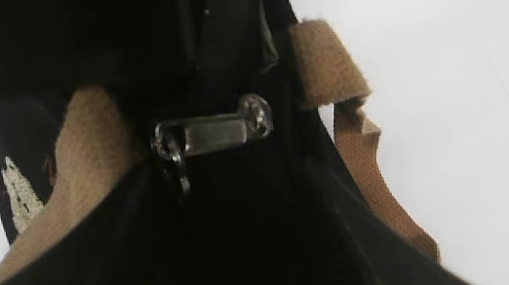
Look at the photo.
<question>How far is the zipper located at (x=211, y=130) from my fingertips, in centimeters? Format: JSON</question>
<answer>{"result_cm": 2.5}</answer>
